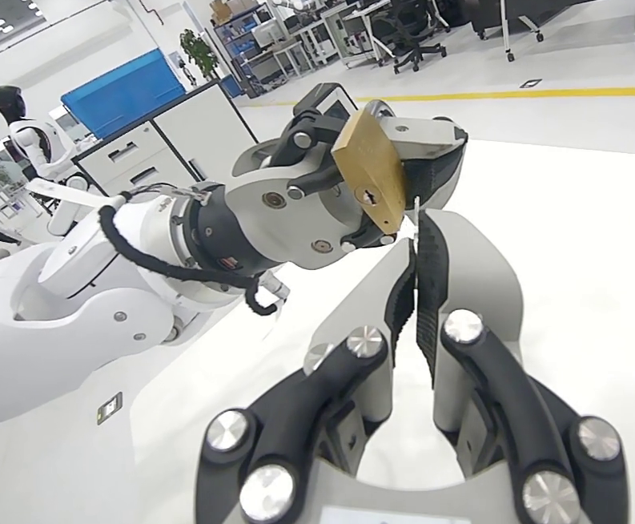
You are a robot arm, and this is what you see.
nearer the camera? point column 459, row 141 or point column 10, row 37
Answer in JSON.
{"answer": "point column 459, row 141"}
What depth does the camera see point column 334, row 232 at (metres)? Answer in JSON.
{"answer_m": 0.21}
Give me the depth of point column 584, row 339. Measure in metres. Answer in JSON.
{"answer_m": 0.26}
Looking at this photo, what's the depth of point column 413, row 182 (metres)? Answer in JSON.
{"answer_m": 0.17}
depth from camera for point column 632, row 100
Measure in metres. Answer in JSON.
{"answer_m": 1.62}
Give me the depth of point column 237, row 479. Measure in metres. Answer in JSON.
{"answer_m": 0.07}
